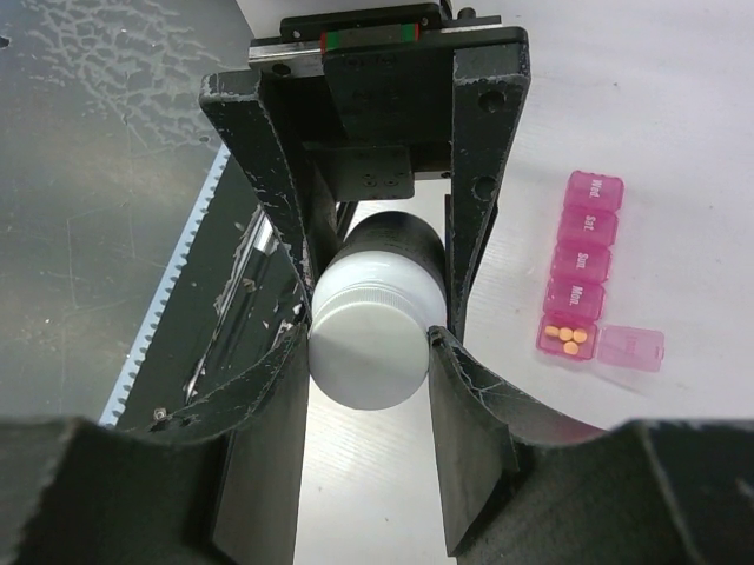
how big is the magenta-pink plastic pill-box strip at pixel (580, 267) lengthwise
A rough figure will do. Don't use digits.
Five inches
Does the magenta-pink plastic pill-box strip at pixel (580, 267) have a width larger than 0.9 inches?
Yes
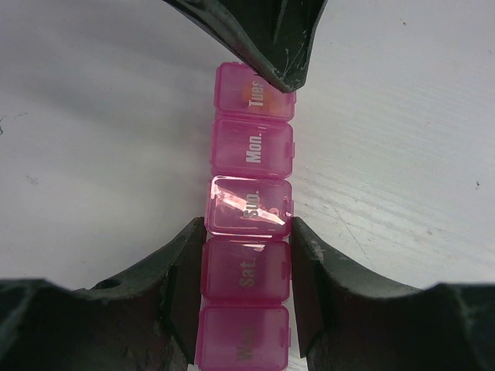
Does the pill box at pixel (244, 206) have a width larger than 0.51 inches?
Yes
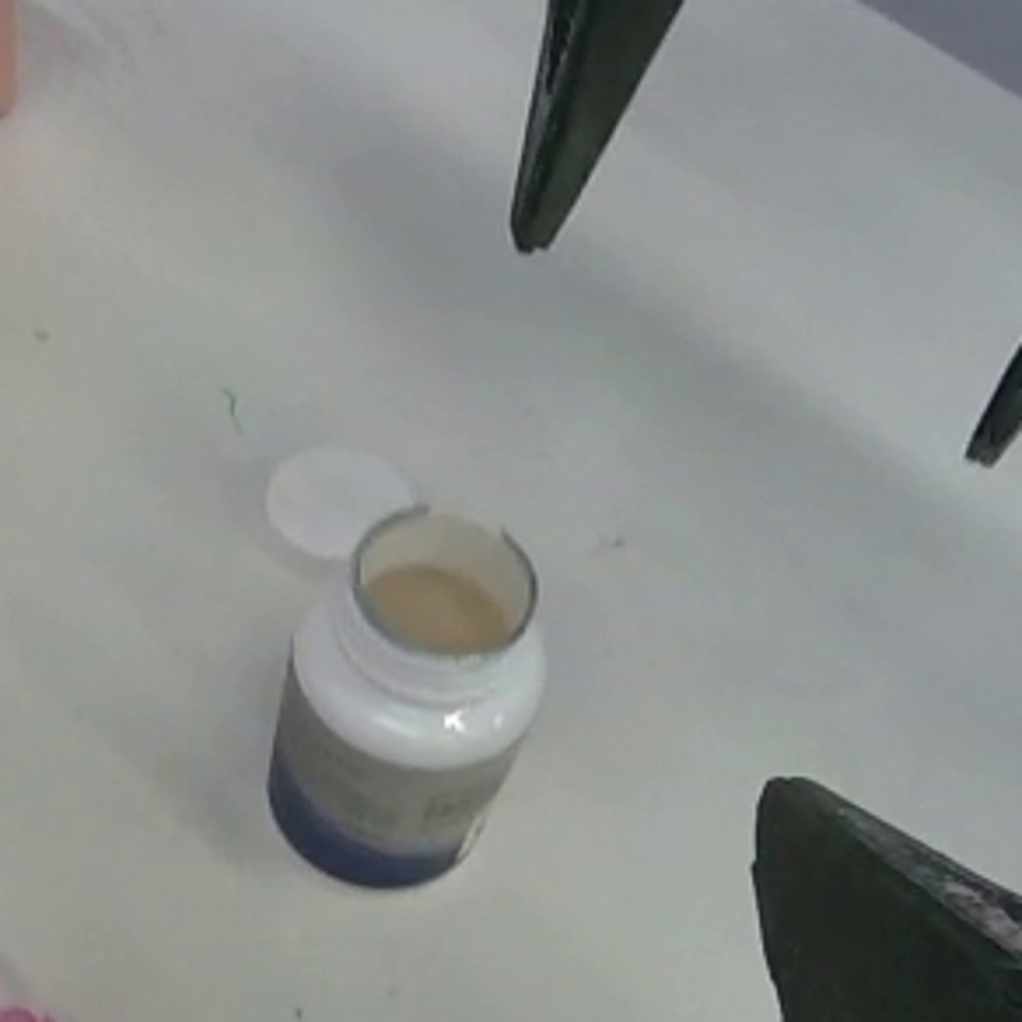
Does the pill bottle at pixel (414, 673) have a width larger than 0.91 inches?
Yes
